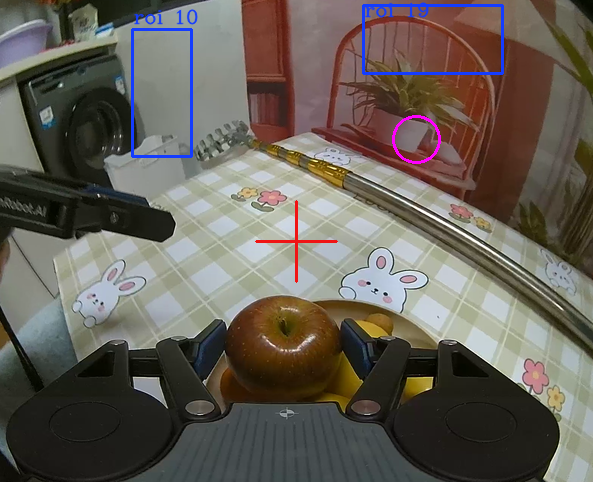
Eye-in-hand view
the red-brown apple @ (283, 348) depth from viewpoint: 4.4 inches
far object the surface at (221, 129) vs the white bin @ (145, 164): the white bin @ (145, 164)
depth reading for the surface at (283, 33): 24.8 inches
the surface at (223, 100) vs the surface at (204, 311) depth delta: 36.8 inches
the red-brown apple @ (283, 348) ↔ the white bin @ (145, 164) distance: 45.1 inches
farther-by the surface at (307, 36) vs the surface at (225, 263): 11.5 inches
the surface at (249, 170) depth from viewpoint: 18.9 inches
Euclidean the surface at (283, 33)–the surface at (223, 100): 25.4 inches
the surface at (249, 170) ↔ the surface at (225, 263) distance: 8.9 inches
